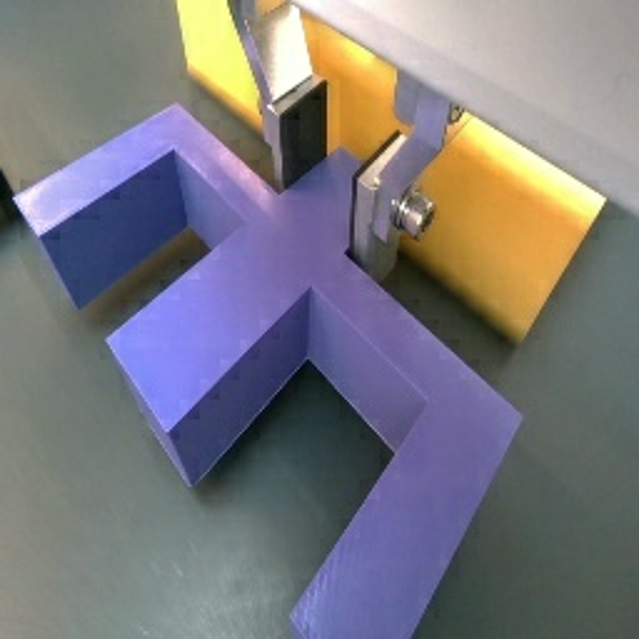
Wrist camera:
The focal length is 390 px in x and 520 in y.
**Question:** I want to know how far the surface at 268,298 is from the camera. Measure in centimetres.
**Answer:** Around 12.5 cm

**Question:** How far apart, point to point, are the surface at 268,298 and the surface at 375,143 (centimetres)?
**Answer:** Around 8.0 cm

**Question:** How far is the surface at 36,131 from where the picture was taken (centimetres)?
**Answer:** Around 21.8 cm

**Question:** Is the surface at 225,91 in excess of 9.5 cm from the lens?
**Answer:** Yep

